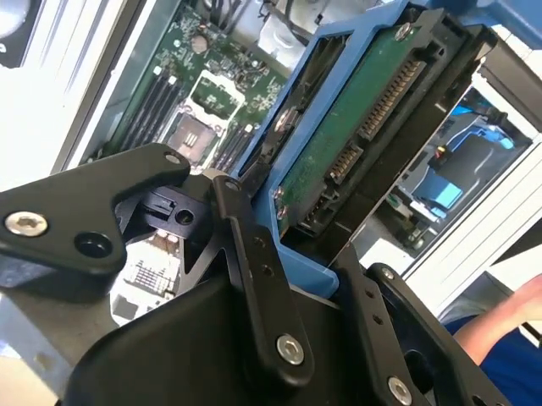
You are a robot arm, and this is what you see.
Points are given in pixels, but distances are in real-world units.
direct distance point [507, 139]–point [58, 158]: 473 mm
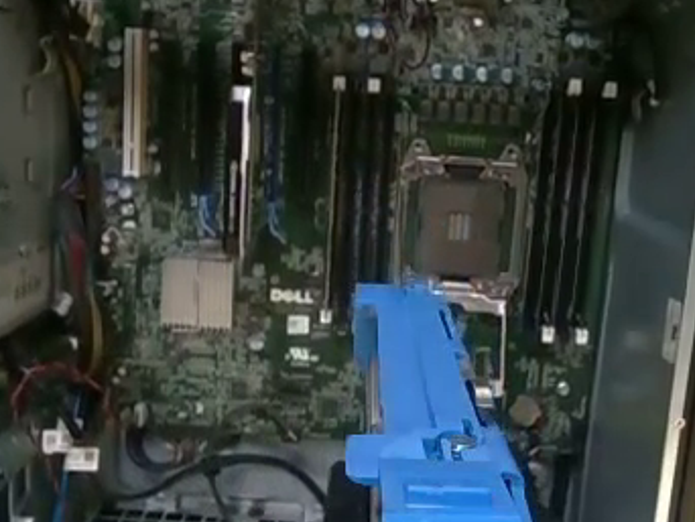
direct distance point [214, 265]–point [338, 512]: 370 mm
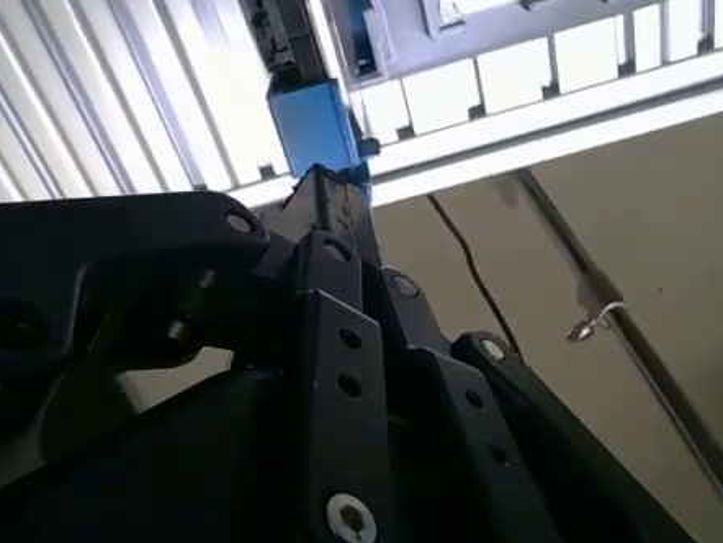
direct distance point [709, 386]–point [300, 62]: 1786 mm
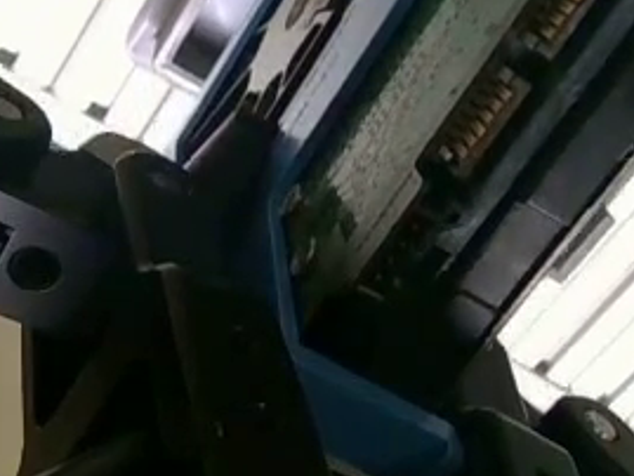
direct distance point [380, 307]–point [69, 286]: 38 mm
